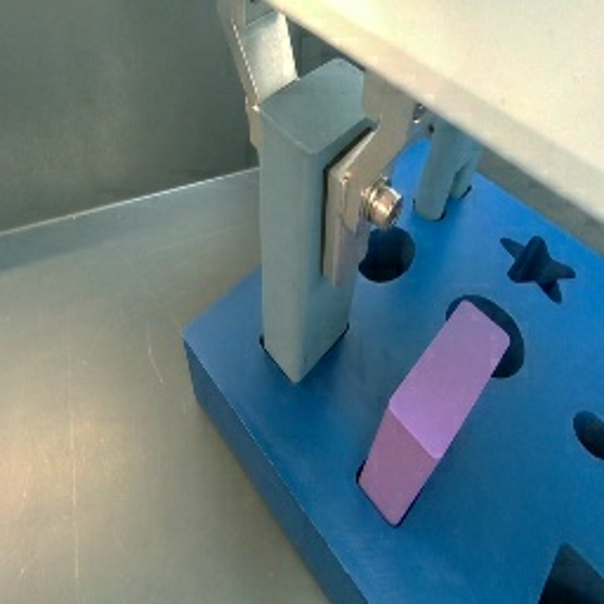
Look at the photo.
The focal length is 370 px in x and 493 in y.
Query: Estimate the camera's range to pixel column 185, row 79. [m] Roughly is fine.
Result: Approximately 0.30 m
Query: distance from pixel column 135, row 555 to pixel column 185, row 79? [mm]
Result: Approximately 260 mm
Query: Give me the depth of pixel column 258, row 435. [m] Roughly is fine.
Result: Approximately 0.17 m
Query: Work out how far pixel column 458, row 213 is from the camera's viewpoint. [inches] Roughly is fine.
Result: Approximately 10 in
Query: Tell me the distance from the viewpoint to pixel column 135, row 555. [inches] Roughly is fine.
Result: Approximately 7 in
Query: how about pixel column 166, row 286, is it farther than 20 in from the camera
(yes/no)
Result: No
